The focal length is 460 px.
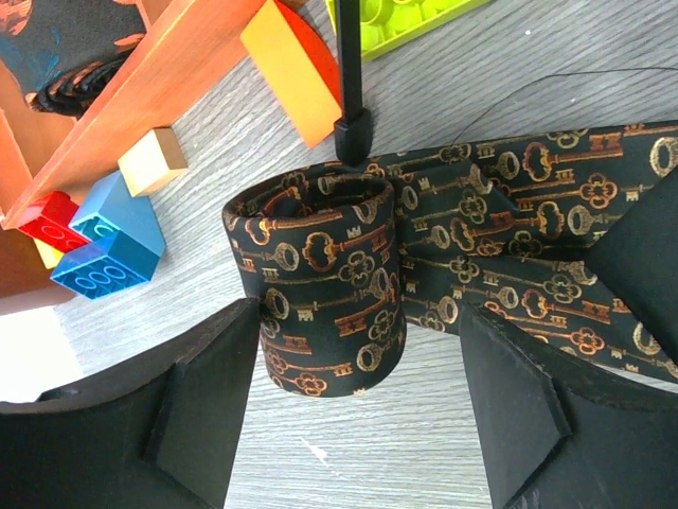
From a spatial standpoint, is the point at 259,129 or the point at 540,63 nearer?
the point at 540,63

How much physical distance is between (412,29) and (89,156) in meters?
0.204

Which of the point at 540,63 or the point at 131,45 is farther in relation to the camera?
the point at 131,45

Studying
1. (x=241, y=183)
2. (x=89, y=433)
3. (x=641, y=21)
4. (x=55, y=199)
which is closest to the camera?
(x=89, y=433)

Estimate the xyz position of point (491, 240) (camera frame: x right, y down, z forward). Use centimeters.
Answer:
(5.5, -0.5, 16.1)

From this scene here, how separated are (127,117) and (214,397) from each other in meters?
0.180

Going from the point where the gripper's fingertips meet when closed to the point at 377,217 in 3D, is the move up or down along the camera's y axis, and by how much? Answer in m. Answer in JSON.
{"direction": "up", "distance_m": 0.030}

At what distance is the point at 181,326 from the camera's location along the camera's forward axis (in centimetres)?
32.9

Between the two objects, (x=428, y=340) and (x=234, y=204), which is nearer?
(x=234, y=204)

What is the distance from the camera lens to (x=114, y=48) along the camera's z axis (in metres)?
0.186

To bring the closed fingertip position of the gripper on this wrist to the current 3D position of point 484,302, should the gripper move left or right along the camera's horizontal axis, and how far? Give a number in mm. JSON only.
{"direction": "right", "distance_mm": 50}

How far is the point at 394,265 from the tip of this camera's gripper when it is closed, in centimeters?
2.1

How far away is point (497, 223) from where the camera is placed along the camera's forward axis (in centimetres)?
15.4

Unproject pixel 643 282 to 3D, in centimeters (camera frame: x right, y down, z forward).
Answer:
(9.5, 0.9, 13.6)

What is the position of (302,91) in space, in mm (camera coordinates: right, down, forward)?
(-14, -65, 184)

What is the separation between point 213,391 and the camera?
108 mm

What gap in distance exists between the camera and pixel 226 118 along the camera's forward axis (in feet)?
0.786

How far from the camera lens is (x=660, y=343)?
0.137 metres

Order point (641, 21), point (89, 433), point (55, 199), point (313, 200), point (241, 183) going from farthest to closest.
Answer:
point (55, 199) → point (241, 183) → point (313, 200) → point (641, 21) → point (89, 433)

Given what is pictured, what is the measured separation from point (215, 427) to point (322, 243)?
5.6 cm

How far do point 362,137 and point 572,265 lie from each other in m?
0.091

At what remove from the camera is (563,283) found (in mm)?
145

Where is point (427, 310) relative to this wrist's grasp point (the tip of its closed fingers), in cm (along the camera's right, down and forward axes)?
(3.1, 0.4, 3.8)

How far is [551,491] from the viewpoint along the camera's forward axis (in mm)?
77

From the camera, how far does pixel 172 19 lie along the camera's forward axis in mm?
171

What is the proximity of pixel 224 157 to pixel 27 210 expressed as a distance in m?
0.150
